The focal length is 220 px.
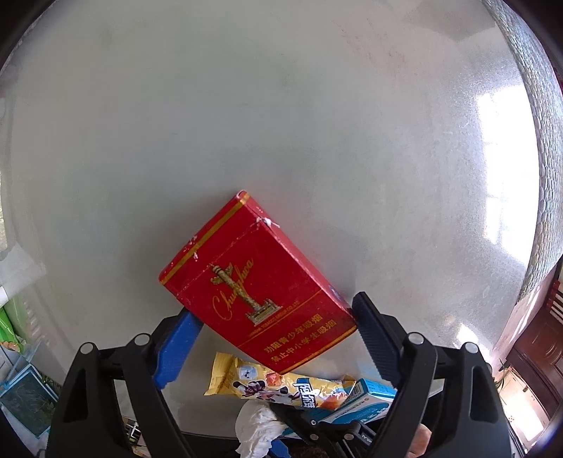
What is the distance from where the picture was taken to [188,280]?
9.7cm

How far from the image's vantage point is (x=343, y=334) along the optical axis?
0.375 ft

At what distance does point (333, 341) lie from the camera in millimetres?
116

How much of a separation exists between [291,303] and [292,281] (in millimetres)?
13

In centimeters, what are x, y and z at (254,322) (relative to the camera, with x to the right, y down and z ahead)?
(-1.3, 4.6, 11.0)

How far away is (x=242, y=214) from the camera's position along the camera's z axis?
0.09 meters

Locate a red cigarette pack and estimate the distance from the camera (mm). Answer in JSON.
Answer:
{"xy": [257, 292], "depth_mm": 103}

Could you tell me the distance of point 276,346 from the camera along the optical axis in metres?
0.12

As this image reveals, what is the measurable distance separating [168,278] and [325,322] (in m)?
0.09

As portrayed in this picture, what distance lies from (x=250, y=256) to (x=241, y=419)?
15.5cm

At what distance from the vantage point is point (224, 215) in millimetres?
89

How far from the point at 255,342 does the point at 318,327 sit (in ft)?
0.12

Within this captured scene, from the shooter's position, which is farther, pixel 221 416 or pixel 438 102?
pixel 221 416

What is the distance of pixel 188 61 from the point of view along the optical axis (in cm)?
8.2

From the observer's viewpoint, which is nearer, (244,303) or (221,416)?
(244,303)

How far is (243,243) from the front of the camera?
9.3 centimetres

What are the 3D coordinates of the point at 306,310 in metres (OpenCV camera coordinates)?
(0.015, 0.038, 0.108)
